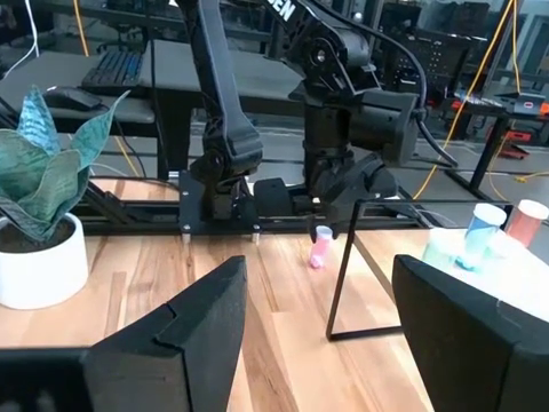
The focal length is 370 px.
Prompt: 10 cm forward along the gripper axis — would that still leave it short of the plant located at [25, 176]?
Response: Yes

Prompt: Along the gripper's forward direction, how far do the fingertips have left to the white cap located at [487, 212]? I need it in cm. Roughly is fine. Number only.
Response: 23

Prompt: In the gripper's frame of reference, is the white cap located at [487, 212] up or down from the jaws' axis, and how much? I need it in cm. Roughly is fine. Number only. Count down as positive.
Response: 7

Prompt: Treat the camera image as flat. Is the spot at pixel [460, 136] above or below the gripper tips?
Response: Above

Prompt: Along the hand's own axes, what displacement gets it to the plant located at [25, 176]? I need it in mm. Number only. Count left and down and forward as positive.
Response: [261, 41, 238]

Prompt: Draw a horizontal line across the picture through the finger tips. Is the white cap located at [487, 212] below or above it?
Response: Above

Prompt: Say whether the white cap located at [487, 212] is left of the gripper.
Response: No

